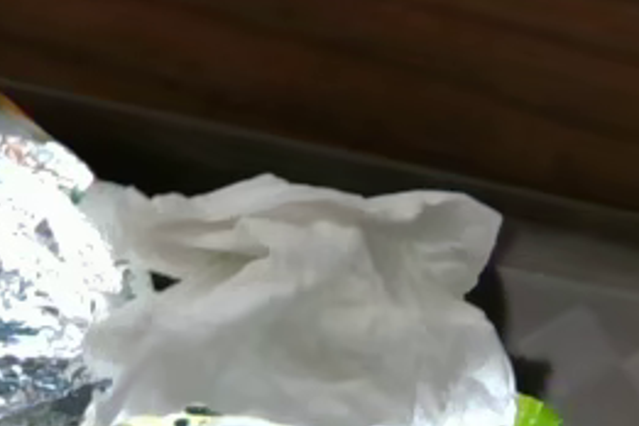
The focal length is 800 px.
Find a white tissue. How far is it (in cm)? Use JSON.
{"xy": [314, 331], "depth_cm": 9.8}
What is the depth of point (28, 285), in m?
0.101
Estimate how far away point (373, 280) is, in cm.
10.1
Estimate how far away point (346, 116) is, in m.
0.128
